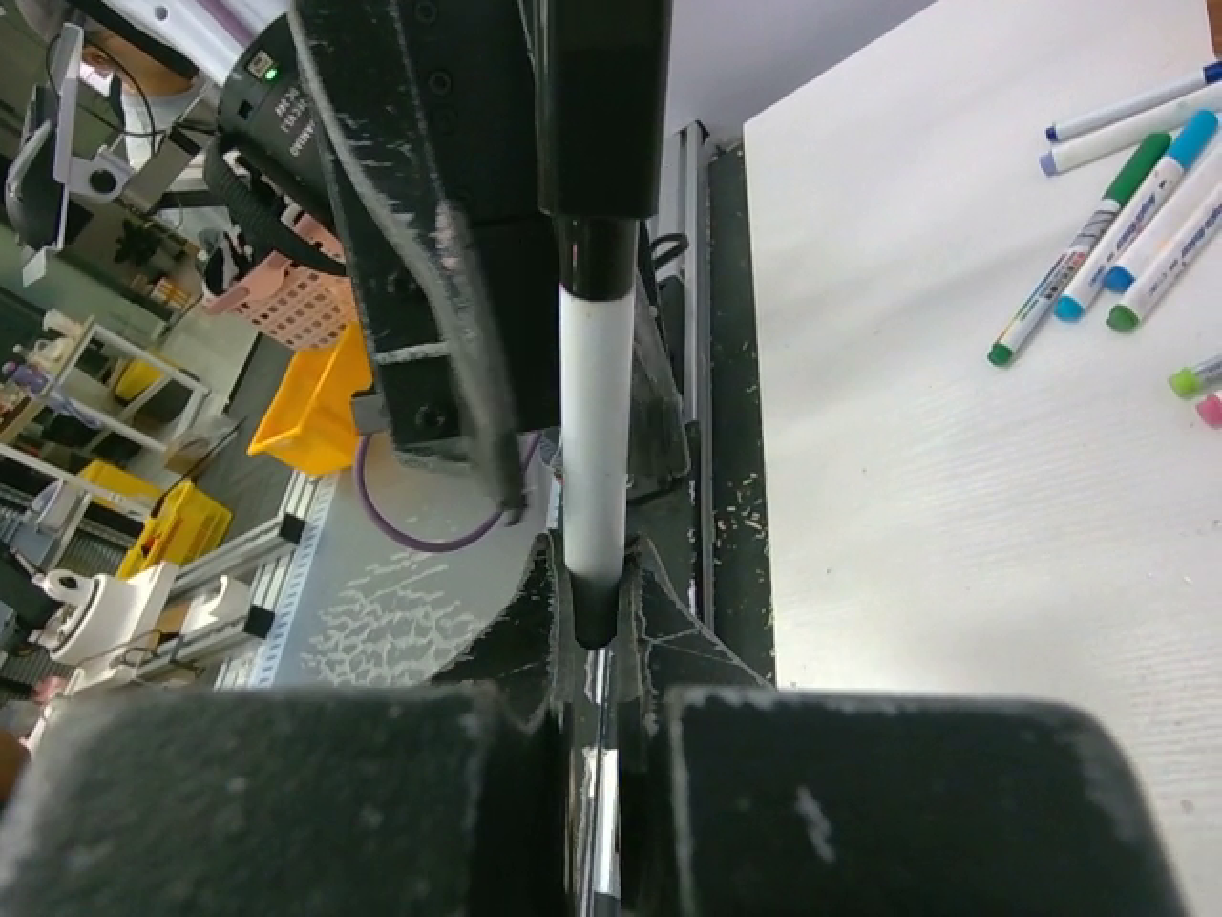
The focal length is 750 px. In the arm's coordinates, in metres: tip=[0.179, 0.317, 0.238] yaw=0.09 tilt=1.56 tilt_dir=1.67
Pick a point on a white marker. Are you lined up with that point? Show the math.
White marker: pixel (1072, 153)
Where the gripper would land if lowered vertically: (955, 788)
Offset right in the image ≈ 0.153 m
Offset up in the image ≈ 0.297 m
Image right, in the arm's axes = (cos(yaw), sin(yaw)) = (cos(0.09), sin(0.09)) = (0.996, 0.090)
Image up, in the arm's axes = (-sin(yaw), cos(yaw)) = (-0.090, 0.996)
Move = offset right * image right + offset up * image up = 0.153 * (0.996, 0.090) + 0.297 * (-0.090, 0.996) = (0.126, 0.310) m
Target = tip + move = (0.179, 0.317) + (0.126, 0.310) = (0.305, 0.627) m
Distance to move = sqrt(0.126^2 + 0.310^2) = 0.335 m
Lined up (within 0.02 m)? 0.335 >= 0.02, so no
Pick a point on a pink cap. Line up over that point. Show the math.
Pink cap: pixel (1211, 409)
Where the gripper would land if lowered vertically: (955, 788)
Offset right in the image ≈ 0.139 m
Offset up in the image ≈ 0.119 m
Image right, in the arm's axes = (cos(yaw), sin(yaw)) = (cos(0.09), sin(0.09)) = (0.996, 0.090)
Image up, in the arm's axes = (-sin(yaw), cos(yaw)) = (-0.090, 0.996)
Move = offset right * image right + offset up * image up = 0.139 * (0.996, 0.090) + 0.119 * (-0.090, 0.996) = (0.128, 0.131) m
Target = tip + move = (0.179, 0.317) + (0.128, 0.131) = (0.307, 0.448) m
Distance to move = sqrt(0.128^2 + 0.131^2) = 0.183 m
Lined up before the move (within 0.02 m)? 0.183 >= 0.02, so no
